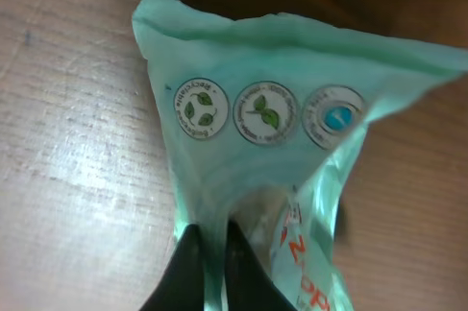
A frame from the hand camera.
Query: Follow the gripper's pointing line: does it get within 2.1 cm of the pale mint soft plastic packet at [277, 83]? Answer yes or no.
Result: No
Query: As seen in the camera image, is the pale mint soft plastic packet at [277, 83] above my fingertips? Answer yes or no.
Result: Yes
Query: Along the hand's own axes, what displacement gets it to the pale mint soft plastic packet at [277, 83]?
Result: 2.0 cm to the right, 4.8 cm up and 1.5 cm forward
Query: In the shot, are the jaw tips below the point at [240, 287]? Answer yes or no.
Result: No
